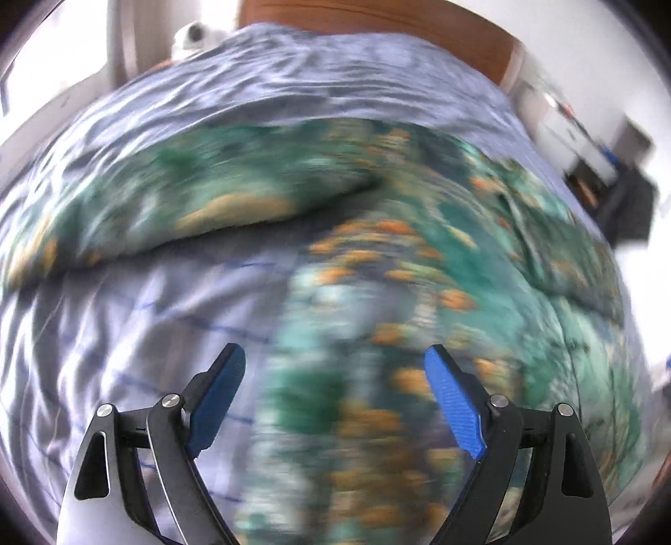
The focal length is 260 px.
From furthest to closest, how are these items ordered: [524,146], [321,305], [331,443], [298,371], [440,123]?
[524,146] → [440,123] → [321,305] → [298,371] → [331,443]

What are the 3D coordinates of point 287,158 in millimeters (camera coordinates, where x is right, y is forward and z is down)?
(-45, 232, -118)

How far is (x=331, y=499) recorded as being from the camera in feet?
0.302

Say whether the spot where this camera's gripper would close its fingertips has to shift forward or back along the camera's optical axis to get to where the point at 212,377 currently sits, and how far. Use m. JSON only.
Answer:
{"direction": "back", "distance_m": 0.050}

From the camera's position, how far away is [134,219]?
0.156 meters

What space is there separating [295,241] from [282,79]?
54.3 cm

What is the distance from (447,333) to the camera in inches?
6.44

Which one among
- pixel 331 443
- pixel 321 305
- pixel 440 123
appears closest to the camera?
pixel 331 443

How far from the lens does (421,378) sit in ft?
0.460

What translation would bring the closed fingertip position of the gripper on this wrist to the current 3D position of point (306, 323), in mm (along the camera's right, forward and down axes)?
(-16, 23, -8)

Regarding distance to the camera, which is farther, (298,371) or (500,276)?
(500,276)

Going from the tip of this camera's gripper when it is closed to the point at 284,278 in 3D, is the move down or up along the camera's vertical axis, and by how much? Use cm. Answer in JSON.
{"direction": "up", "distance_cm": 3.5}

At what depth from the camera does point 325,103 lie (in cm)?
39.1

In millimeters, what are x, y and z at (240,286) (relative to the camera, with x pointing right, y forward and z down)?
(-66, 175, 5)

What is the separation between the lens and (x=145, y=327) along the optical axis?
0.141 m

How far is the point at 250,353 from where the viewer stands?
153 millimetres

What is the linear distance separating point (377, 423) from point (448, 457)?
52 mm

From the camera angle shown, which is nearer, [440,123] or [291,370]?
[291,370]

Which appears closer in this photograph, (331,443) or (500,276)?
(331,443)

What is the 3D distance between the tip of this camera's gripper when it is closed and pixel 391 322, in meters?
0.048

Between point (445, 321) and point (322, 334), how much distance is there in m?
0.088

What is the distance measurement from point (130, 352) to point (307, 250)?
0.155m

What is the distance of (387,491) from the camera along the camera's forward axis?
0.320 feet

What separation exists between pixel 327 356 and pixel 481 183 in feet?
1.128

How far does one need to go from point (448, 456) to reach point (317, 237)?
184 mm

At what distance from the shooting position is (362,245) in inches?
7.84

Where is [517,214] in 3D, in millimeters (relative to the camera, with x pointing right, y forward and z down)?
(225, 252, -79)
